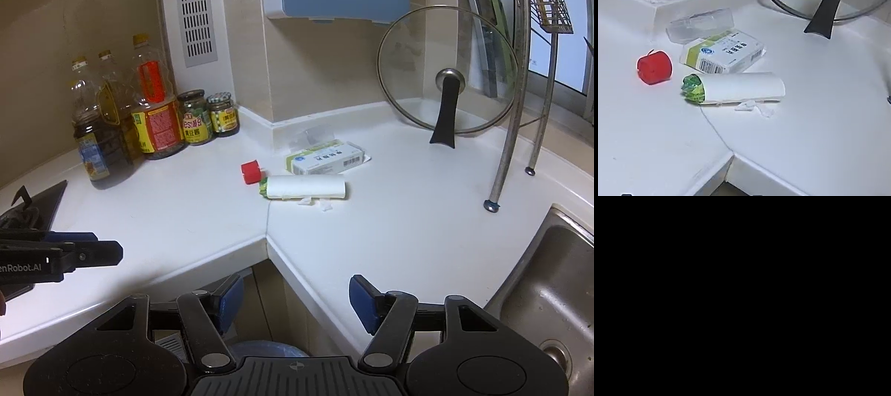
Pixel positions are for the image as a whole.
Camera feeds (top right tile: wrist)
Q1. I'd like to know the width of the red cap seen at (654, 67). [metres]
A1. About 0.043 m

